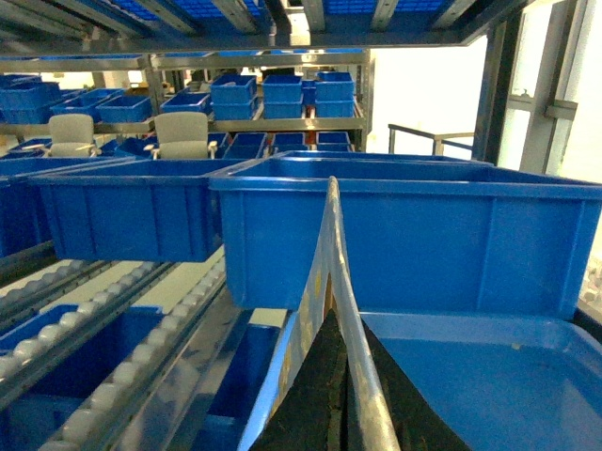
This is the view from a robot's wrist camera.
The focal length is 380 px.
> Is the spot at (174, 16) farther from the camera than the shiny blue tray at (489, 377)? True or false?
True
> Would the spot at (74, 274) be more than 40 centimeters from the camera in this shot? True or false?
True
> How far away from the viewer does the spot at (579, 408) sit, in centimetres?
It's about 34.7 centimeters away.
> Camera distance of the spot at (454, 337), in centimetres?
Looks like 44.3 centimeters.
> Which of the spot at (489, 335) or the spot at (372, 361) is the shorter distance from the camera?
The spot at (372, 361), I think.
